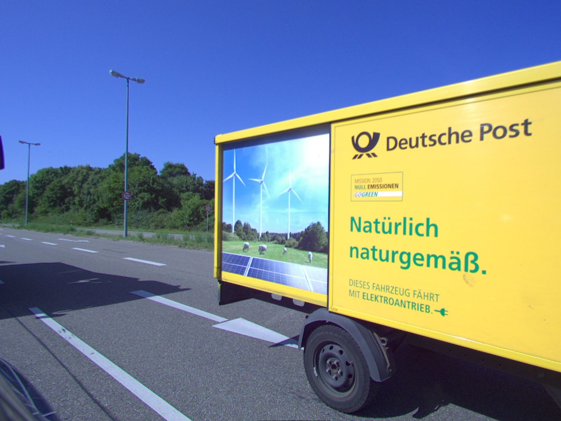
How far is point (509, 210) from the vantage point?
1.77m

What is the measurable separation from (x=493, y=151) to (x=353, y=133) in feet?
3.02

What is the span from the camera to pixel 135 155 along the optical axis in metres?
61.0

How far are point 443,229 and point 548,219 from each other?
0.51 meters

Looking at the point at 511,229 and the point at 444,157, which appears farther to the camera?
the point at 444,157

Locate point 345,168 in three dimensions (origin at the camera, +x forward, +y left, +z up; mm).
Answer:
(2543, -478, 300)

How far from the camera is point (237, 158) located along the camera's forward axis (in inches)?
138

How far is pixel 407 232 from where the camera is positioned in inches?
86.1

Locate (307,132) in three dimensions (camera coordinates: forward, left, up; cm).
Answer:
(286, -22, 62)

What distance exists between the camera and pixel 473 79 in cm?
189

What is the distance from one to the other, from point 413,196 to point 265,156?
1.47 meters

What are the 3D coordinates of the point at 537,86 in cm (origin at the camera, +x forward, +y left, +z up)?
(170, -130, 61)

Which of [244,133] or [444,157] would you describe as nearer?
[444,157]

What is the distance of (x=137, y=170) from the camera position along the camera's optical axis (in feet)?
181

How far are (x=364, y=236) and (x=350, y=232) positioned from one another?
127 mm

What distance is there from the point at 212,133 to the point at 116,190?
185 feet

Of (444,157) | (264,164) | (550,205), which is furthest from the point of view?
(264,164)

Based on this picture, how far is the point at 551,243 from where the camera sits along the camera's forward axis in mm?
1655

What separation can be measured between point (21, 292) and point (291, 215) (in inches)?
273

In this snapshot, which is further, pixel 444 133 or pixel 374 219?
pixel 374 219

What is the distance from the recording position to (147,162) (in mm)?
60597

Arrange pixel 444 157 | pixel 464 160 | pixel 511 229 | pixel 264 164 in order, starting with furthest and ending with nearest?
pixel 264 164, pixel 464 160, pixel 444 157, pixel 511 229

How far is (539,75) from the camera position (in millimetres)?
1678
